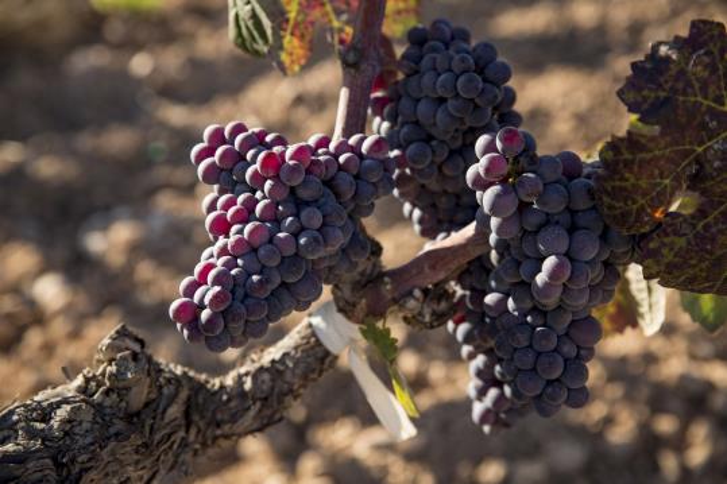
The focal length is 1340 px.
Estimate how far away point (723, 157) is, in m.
0.702
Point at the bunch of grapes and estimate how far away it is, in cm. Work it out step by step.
Position in the image: (536, 279)
Edge pixels: (528, 409), (533, 139)
Span in the image = √((533 - 528)² + (409 - 139)²) = 270 px
Real span ≈ 14.5 cm
Depth = focal length × real span / span in the image = 1340 × 14.5 / 270 = 72.0 cm
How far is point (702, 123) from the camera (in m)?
0.702
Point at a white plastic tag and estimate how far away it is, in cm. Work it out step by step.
Position in the image: (360, 368)
Edge pixels: (320, 308), (408, 437)
Span in the image = √((408 - 320)² + (437 - 308)²) = 156 px
Real span ≈ 10.0 cm
Depth = focal length × real span / span in the image = 1340 × 10.0 / 156 = 85.9 cm
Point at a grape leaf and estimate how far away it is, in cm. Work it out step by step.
Position in the image: (390, 363)
Edge pixels: (371, 321), (414, 415)
Span in the image = √((414 - 371)² + (415 - 321)²) = 103 px
Real span ≈ 6.2 cm
Depth = focal length × real span / span in the image = 1340 × 6.2 / 103 = 80.7 cm
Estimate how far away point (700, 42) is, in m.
0.701
